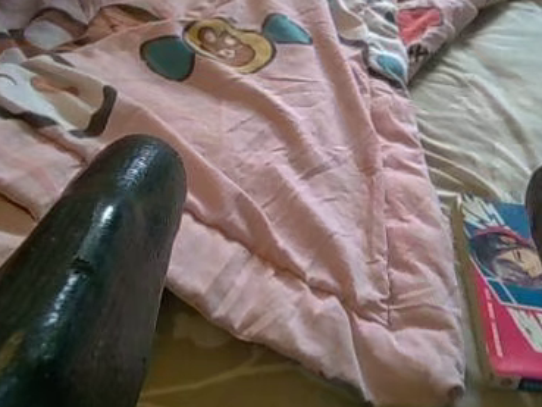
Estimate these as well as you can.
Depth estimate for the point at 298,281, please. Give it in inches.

14.1

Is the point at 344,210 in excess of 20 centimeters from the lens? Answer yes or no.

Yes.

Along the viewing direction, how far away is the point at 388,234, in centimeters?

39.5

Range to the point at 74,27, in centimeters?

56.1

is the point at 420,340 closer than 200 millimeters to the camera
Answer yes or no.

No.

